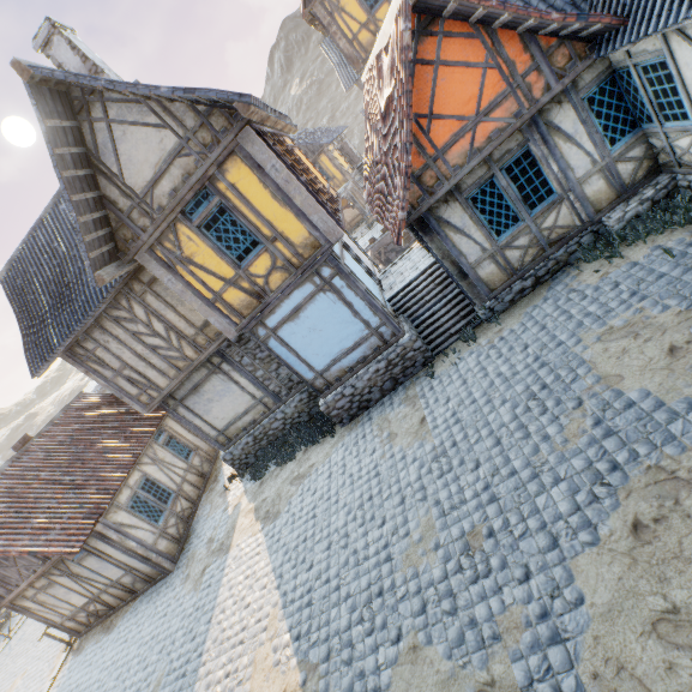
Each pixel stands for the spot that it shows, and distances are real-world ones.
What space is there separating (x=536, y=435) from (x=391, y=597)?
3.62 metres

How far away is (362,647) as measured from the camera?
610 centimetres

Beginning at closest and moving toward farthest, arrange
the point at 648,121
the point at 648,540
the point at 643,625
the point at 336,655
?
1. the point at 643,625
2. the point at 648,540
3. the point at 336,655
4. the point at 648,121

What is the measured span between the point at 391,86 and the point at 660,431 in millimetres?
7549

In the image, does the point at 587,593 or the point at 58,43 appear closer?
the point at 587,593

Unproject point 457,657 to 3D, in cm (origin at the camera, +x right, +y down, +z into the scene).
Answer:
(147, 412, 508)

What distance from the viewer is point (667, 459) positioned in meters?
4.97

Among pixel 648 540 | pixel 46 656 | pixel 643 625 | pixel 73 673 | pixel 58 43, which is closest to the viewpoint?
pixel 643 625

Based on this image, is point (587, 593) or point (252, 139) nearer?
point (587, 593)

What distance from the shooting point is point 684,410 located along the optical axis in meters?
5.23

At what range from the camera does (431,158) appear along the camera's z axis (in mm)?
7580

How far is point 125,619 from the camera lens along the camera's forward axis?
1256 cm

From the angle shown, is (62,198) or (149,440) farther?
(149,440)

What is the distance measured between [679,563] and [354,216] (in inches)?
1165

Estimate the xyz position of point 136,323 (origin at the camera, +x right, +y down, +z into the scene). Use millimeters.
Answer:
(-5976, -649, 10801)

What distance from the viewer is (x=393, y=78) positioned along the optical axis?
7.28 metres

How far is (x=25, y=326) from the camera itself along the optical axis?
11.4m

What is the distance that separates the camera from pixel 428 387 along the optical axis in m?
9.57

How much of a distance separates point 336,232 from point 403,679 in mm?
8225

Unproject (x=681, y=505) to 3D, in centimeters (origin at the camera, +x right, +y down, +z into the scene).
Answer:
(392, 187, 456)

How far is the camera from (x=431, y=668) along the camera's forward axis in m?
5.21

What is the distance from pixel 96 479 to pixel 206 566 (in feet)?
16.7

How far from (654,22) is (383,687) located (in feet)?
33.7
